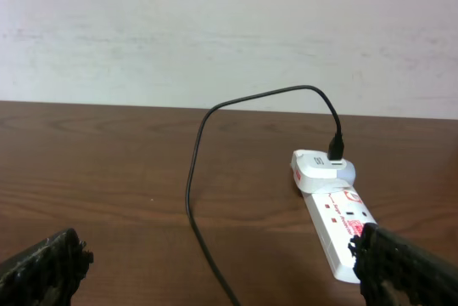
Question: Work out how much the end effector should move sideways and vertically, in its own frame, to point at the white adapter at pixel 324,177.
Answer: You'd move 13.0 centimeters right and 9.2 centimeters down.

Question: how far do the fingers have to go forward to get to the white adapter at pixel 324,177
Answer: 21.3 centimeters forward.

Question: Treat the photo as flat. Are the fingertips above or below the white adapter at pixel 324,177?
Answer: In the photo, the fingertips are below the white adapter at pixel 324,177.

